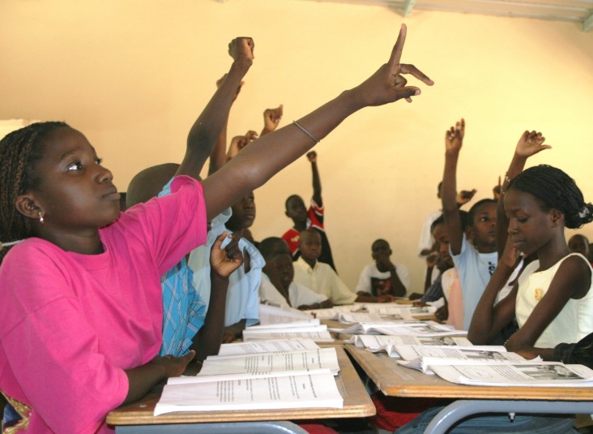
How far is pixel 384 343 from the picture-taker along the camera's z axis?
179 cm

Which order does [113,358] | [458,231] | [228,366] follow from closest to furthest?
[113,358]
[228,366]
[458,231]

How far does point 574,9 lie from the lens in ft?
21.6

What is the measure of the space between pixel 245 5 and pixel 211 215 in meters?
5.32

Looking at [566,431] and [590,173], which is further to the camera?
[590,173]

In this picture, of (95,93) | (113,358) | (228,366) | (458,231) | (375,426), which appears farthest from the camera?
(95,93)

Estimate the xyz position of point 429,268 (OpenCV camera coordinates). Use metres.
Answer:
(1.14, 0.44, 5.43)

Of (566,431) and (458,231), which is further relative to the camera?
(458,231)

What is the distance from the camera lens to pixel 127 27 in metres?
6.12

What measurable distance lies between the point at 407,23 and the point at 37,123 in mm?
5741

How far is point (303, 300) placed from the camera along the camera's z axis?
3.97m

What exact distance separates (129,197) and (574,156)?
561cm

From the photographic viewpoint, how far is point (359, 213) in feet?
20.9

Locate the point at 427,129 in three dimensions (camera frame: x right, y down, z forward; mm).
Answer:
(1326, -887, 6449)

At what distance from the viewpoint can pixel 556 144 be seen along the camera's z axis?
6500mm

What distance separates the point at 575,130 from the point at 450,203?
4372 millimetres

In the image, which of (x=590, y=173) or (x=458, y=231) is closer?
(x=458, y=231)

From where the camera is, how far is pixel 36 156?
1.24 metres

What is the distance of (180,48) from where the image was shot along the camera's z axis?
6168mm

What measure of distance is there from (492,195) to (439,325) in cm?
437

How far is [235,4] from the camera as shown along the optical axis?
247 inches

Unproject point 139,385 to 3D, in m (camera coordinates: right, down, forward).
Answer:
(-0.29, 0.31, 1.18)

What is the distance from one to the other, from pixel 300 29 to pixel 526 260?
4.36 meters
